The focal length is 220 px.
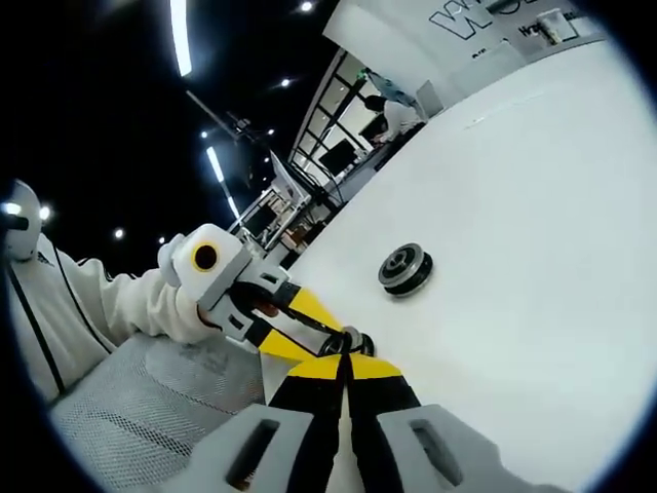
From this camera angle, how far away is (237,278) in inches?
7.18

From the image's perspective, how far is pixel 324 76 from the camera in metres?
2.91

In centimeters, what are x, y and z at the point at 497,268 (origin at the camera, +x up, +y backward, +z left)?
(-1.0, -10.1, -9.1)

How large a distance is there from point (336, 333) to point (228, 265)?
0.10 metres

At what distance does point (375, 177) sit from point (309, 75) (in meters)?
3.56

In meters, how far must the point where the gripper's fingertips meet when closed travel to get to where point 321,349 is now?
0.03

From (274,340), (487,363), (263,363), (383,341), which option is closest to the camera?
(487,363)

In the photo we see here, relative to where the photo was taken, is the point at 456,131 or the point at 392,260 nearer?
the point at 392,260

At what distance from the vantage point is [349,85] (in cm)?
308.0

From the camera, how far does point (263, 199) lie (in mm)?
5453

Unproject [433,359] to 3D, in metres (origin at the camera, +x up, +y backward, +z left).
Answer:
(-0.055, -0.094, -0.048)

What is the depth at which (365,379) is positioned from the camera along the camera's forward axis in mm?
75

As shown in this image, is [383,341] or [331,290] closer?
[383,341]

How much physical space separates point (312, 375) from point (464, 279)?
0.10 m

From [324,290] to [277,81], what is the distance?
3.75 m

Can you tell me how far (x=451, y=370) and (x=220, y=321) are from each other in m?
0.18

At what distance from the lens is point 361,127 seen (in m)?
3.71

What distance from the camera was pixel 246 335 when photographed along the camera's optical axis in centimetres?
16.1

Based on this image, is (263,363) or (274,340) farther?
(263,363)

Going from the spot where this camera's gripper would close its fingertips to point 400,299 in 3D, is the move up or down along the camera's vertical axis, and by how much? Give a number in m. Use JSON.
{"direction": "up", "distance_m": 0.026}

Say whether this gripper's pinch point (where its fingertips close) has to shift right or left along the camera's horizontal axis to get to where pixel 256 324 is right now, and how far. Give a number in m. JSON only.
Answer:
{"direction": "left", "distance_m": 0.074}

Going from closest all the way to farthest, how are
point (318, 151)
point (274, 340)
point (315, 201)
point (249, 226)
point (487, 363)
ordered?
1. point (487, 363)
2. point (274, 340)
3. point (315, 201)
4. point (249, 226)
5. point (318, 151)

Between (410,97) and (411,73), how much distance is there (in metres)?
0.30

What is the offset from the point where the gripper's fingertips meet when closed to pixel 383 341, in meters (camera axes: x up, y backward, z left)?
(0.002, -0.010, -0.025)

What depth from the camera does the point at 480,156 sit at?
0.700 ft

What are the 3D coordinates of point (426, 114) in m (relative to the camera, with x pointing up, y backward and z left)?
(1.513, -1.905, -0.954)

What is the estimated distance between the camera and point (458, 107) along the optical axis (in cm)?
63.6
